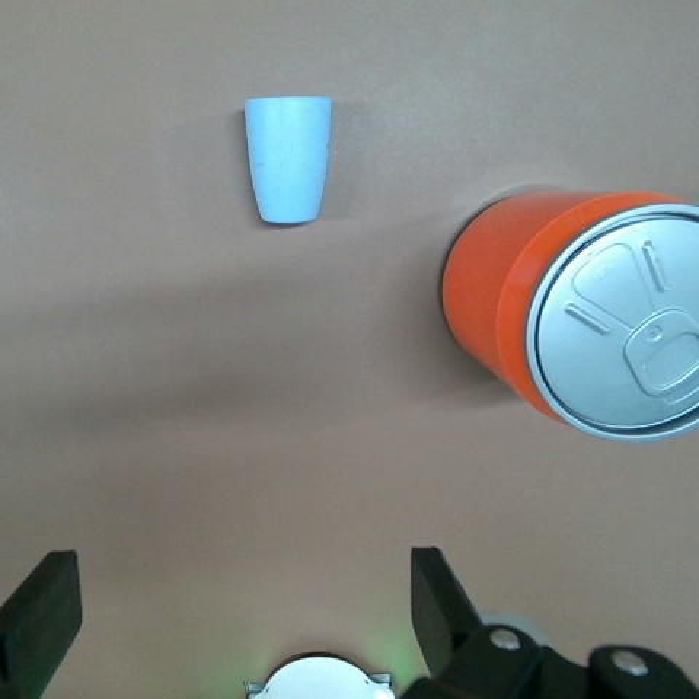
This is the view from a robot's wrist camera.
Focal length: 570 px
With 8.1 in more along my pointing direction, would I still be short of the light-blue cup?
yep

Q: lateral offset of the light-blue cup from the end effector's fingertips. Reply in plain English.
Maybe 0.7 in right.

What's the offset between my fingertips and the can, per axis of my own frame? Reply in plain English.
The move is 8.8 in right, 2.8 in up and 8.6 in forward.

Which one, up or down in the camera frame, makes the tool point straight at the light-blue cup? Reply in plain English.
Up, toward the light-blue cup.

